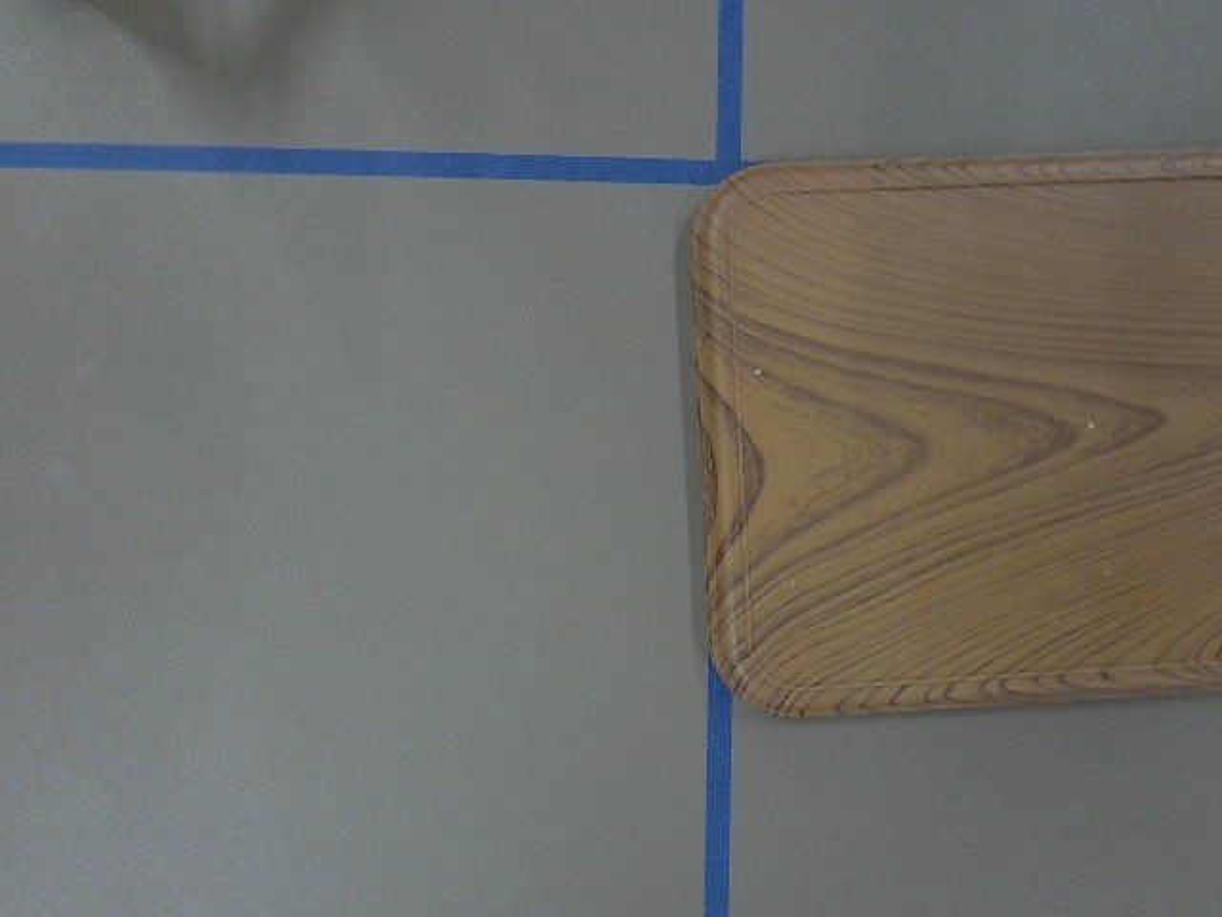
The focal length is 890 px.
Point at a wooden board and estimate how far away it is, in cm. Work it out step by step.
Position in the image: (961, 358)
Opposite edges: (955, 161), (973, 705)
Apparent size = sqrt((973 - 955)^2 + (705 - 161)^2) = 544 px
Real size ≈ 21.3 cm
Depth = focal length * real size / apparent size = 890 * 21.3 / 544 = 34.8 cm
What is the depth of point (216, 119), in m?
0.35
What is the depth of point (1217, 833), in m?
0.36
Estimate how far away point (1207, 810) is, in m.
0.36
